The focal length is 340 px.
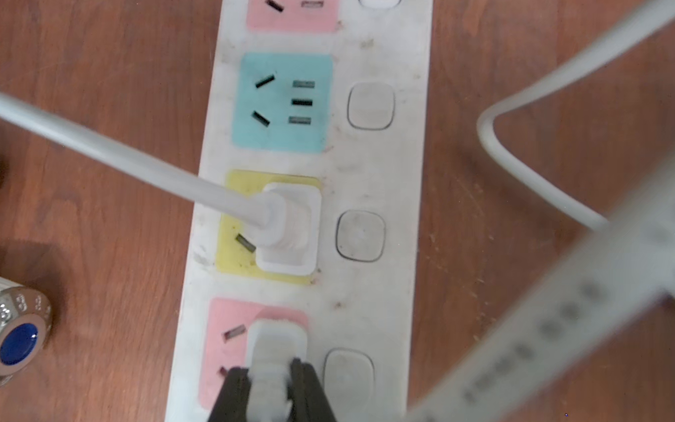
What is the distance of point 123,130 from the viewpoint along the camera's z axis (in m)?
0.144

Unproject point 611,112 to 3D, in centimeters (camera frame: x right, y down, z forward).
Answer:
(10.6, -3.7, 15.3)

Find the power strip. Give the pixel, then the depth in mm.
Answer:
(380,161), 111 mm

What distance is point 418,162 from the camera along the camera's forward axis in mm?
113

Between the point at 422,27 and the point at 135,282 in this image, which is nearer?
the point at 422,27

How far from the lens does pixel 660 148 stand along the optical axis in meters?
0.153

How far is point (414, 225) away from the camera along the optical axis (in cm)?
11.1

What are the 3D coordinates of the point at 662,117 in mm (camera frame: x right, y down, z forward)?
(124, -34, 154)

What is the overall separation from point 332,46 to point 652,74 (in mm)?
131

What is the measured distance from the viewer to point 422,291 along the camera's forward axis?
0.144m

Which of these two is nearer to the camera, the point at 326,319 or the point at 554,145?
the point at 326,319

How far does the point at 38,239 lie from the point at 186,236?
7.4 cm

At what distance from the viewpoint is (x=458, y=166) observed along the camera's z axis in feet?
0.488

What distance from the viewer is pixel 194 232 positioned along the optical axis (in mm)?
104

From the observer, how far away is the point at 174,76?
0.146m

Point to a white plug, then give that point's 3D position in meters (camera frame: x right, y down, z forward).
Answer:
(276, 342), at (-0.018, 0.035, 0.096)

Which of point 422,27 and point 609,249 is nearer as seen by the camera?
point 609,249

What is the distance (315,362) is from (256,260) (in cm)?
3.4

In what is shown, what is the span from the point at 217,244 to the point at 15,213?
4.79 inches
